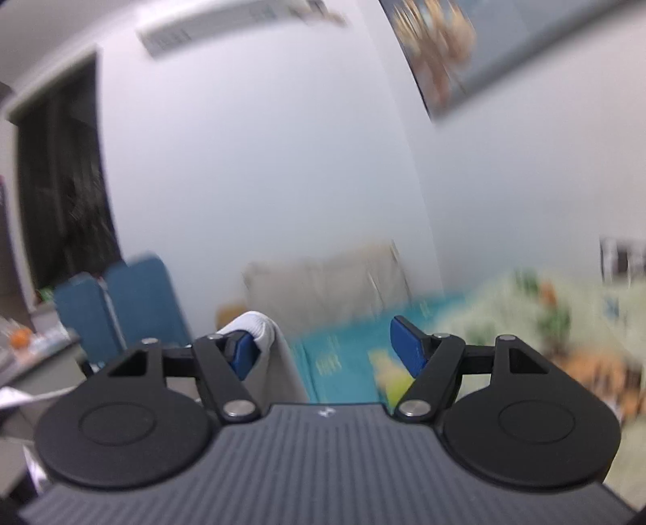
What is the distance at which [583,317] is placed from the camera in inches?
11.77

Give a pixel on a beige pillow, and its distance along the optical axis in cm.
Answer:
[323, 283], 122.8 cm

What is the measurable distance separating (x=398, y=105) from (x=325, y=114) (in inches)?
14.44

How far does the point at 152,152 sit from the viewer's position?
4.167 ft

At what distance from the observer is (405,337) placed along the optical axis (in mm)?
113

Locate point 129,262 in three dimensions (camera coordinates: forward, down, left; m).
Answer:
(1.276, 0.055, 1.001)

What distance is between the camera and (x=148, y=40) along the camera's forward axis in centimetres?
107.1

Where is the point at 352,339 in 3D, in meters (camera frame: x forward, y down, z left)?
(1.052, 0.317, -0.086)

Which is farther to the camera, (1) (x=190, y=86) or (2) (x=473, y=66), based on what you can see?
(1) (x=190, y=86)

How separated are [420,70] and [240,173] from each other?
3.023ft

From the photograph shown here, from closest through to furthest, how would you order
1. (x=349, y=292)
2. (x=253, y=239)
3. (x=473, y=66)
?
(x=473, y=66) → (x=349, y=292) → (x=253, y=239)

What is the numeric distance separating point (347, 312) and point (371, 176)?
2.148 ft

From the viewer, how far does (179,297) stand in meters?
1.37

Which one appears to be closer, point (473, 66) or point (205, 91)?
point (473, 66)

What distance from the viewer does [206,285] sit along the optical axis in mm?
1371

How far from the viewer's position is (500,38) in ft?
1.84

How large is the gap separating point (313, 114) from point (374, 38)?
553mm

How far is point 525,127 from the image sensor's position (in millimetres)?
660
